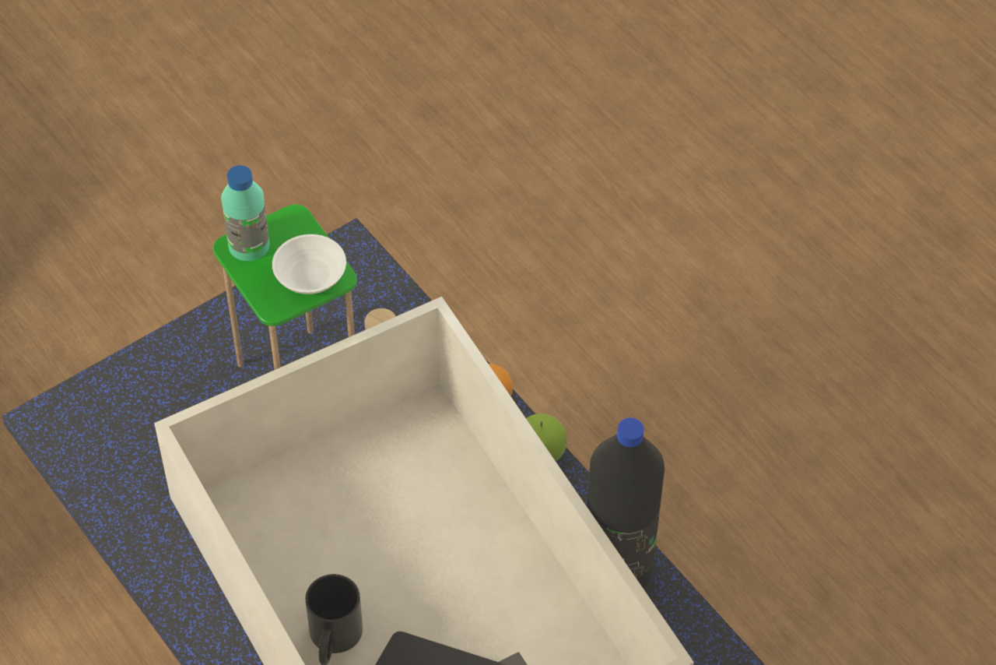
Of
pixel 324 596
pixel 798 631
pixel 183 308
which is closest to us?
pixel 324 596

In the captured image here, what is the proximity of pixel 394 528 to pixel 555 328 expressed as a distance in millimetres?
1094

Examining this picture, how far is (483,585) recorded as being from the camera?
275.3cm

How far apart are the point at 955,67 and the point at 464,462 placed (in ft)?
5.80

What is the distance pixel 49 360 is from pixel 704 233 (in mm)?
1180

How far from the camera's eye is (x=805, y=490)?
364.2cm

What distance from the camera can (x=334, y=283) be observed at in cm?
268.7

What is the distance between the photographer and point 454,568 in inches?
108.96

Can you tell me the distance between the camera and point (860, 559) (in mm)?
3564

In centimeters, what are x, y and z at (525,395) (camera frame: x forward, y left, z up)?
(375.4, -4.7, -10.7)

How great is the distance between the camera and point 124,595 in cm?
351.9

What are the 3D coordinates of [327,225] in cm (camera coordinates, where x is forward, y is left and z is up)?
(397.5, 30.7, 19.3)

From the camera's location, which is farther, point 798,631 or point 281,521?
point 798,631

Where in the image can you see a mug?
(334, 614)

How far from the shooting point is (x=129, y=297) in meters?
3.88

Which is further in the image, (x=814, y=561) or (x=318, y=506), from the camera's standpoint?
(x=814, y=561)

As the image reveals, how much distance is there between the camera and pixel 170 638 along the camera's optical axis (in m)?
2.71

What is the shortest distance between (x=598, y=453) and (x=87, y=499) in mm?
697
